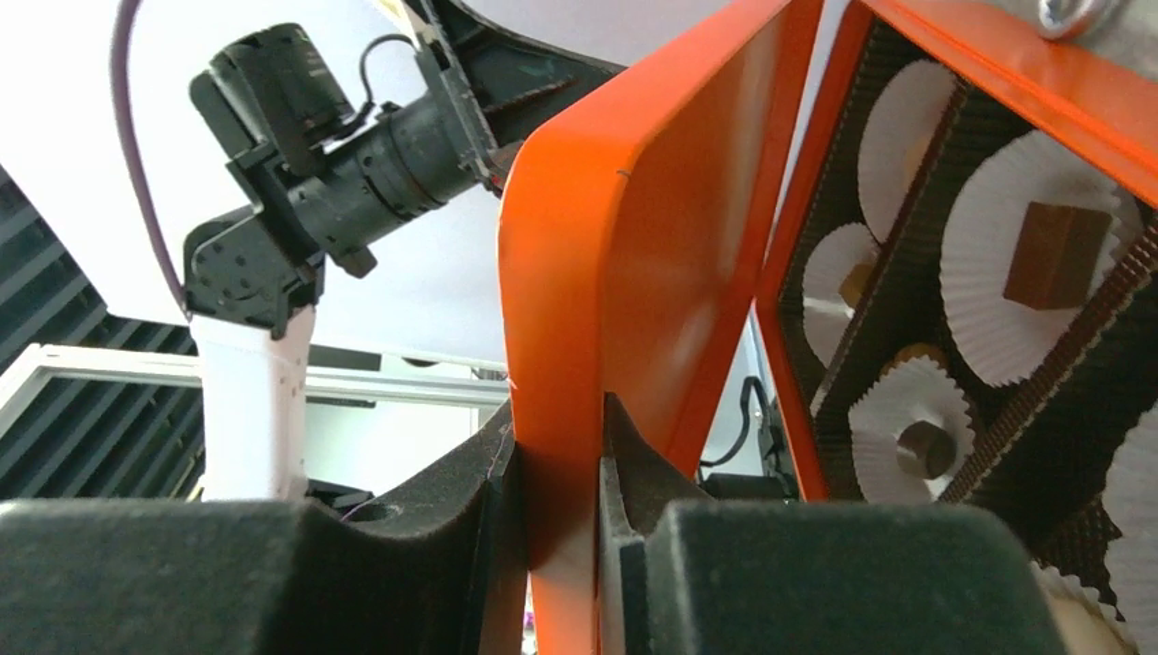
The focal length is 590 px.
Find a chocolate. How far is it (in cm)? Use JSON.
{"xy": [1063, 231], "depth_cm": 19.5}
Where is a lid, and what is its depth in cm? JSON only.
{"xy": [585, 208], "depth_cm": 8.4}
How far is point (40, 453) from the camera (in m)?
2.210
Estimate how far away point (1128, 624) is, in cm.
15.0
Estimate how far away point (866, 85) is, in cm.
31.1
